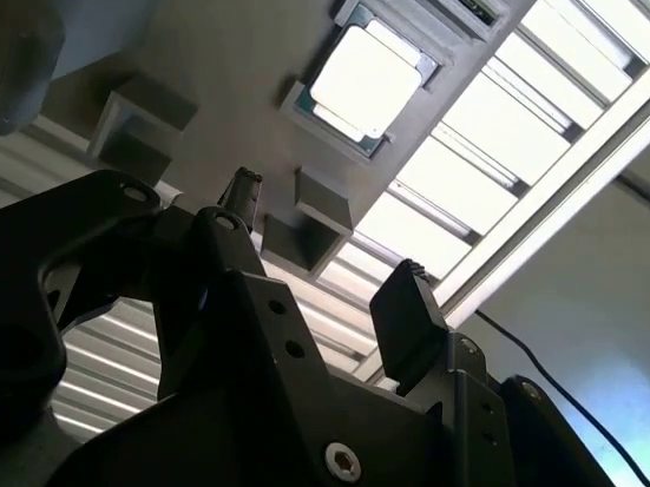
Camera-wise, the silver hex-socket screw located at (343, 460) or point (336, 328), which is closer? Return JSON.
Answer: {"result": "silver hex-socket screw located at (343, 460)"}
Find the distance between point (238, 202) and the camera. Measure in inches. Return JSON.
Answer: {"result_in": 4.9}
how far apart the silver hex-socket screw located at (343, 460) and point (181, 8)
Measure in inches. Return JSON.
Answer: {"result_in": 8.5}
How far into the scene is point (262, 336), counting from the camera in inches? Return JSON.
Answer: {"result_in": 3.0}
If you measured straight from point (238, 202) to point (336, 328) with a ruler, what would you get in inches? Return JSON.
Answer: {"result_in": 8.4}
Taking depth into account, what's the distance between point (319, 284) and point (512, 101) in inches? Return JSON.
Answer: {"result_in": 6.1}
Which is further into the scene, point (319, 284) or point (584, 353)? Return JSON.
Answer: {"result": "point (584, 353)"}
Would you say point (181, 8) or point (512, 101) is farther from the camera? Return JSON.
Answer: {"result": "point (512, 101)"}
